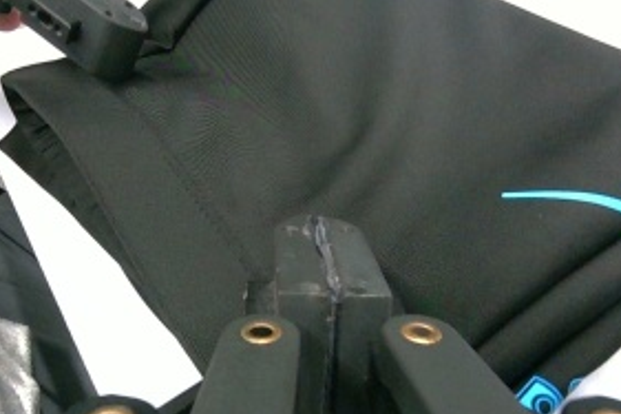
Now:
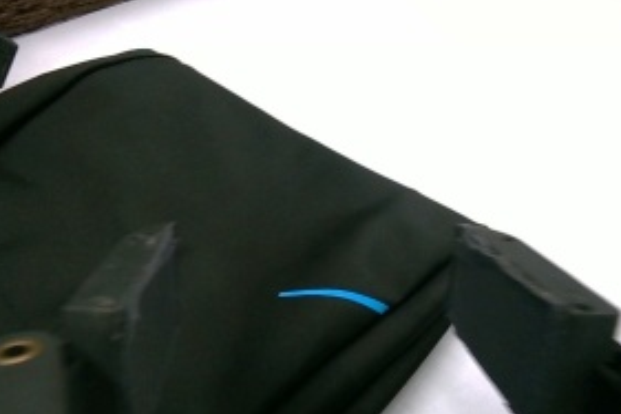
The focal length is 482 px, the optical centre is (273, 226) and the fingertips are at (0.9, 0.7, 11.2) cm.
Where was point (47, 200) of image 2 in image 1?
[233, 90]
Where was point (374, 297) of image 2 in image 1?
out of view
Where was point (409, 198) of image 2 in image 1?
out of view
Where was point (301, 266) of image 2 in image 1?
[530, 163]
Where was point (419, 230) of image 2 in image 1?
out of view
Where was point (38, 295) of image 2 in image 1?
[247, 200]
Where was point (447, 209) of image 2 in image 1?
out of view
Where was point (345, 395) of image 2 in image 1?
[595, 308]
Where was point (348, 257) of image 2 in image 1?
[593, 154]
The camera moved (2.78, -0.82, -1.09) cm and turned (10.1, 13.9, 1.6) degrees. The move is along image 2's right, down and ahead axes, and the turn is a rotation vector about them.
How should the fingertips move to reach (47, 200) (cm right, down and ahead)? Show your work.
In image 1: (233, 90)
Lens distortion: small
Corrected for the turn = (233, 90) rotated by (-10.1, -13.9, -1.6) degrees = (111, 177)
Shift in x = 111 − 47 = 64 px
Pixels from centre = 111 − 273 = -162 px
Depth = (focal length × move right − pixels from centre × move ahead) ÷ shift = (482 × 2.78 − (-162) × (-1.09)) ÷ 64 = (1339.96 − 176.58) ÷ 64 = 1163.38 ÷ 64 = 18.2 cm
Right of the camera = (x − centre x) × depth ÷ focal length = (47 − 273) × 18.2 ÷ 482 = -8.5 cm
Down from the camera = (y − centre y) × depth ÷ focal length = (200 − 226) × 18.2 ÷ 482 = -1.0 cm
Offset = (right, down, depth) − fingertips = (-8.5, -1.0, 18.2) − (0.9, 0.7, 11.2) = (-9.4, -1.7, 7.0) cm
Is that point where the fingertips would close? no
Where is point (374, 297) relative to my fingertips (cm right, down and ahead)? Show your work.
In image 1: out of view, so can't triangulate
Depth by eye ≈ 14.8 cm
Right of the camera = (x − centre x) × depth ÷ focal length = (374 − 273) × 14.8 ÷ 482 = 3.1 cm
Down from the camera = (y − centre y) × depth ÷ focal length = (297 − 226) × 14.8 ÷ 482 = 2.2 cm
Offset = (right, down, depth) − fingertips = (3.1, 2.2, 14.8) − (0.9, 0.7, 11.2) = (2.2, 1.5, 3.6) cm
Is that point where the fingertips would close? no
